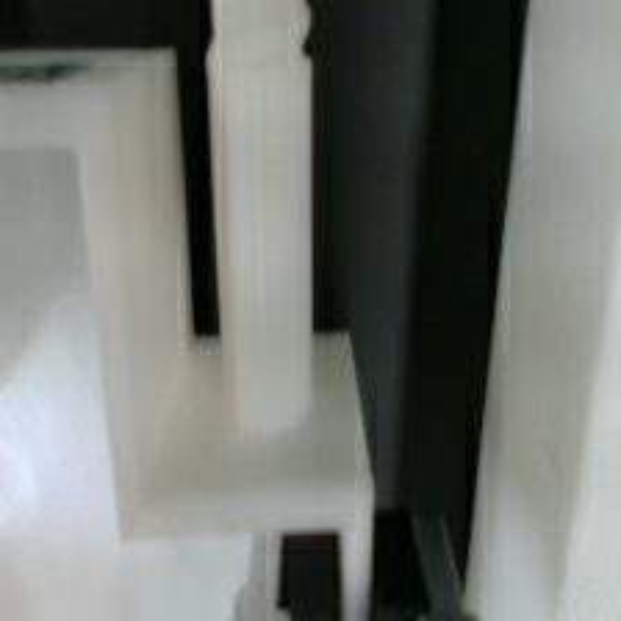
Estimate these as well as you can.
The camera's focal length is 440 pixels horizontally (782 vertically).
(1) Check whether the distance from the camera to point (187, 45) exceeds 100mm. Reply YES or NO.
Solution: NO
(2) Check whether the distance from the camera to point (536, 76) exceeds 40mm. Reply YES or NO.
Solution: YES
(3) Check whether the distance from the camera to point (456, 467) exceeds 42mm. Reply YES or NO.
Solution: YES
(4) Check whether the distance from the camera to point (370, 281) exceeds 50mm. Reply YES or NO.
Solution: YES
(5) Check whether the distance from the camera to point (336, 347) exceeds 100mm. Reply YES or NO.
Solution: NO
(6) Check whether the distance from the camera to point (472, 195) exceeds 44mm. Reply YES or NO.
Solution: YES
